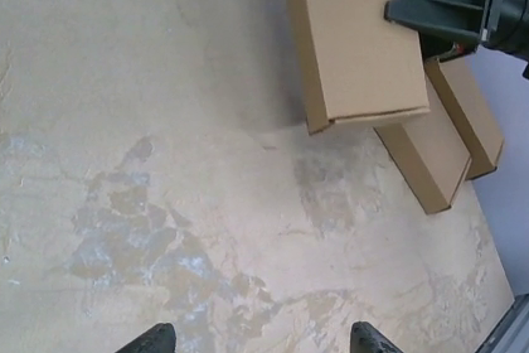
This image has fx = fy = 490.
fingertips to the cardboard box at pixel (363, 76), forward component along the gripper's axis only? Approx. 10.6 in.
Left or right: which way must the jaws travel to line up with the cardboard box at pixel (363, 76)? Right.
